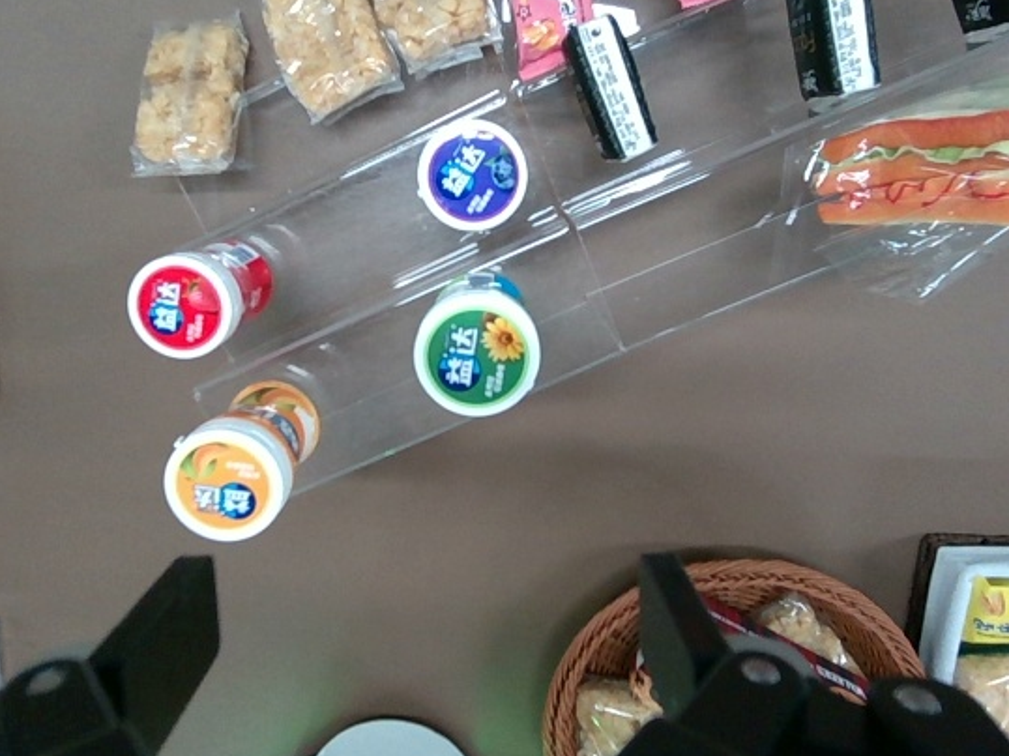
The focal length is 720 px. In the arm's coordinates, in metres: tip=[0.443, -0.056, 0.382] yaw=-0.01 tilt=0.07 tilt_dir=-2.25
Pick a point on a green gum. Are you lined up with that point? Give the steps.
Green gum: at (476, 350)
Where the gripper would land: (474, 370)
Error right in the image ≈ 0.001 m
Error up in the image ≈ 0.009 m
Image right, in the arm's axes = (cos(yaw), sin(yaw)) = (cos(-0.01), sin(-0.01)) = (1.000, -0.010)
Image up, in the arm's axes = (-sin(yaw), cos(yaw)) = (0.010, 1.000)
Move = error right * image right + error up * image up = 0.001 * (1.000, -0.010) + 0.009 * (0.010, 1.000) = (0.001, 0.009) m
New position = tip + move = (0.443, -0.056) + (0.001, 0.009) = (0.444, -0.047) m
Length of the move = sqrt(0.001^2 + 0.009^2) = 0.009 m
Lined up (within 0.02 m)? 0.009 < 0.02, so yes
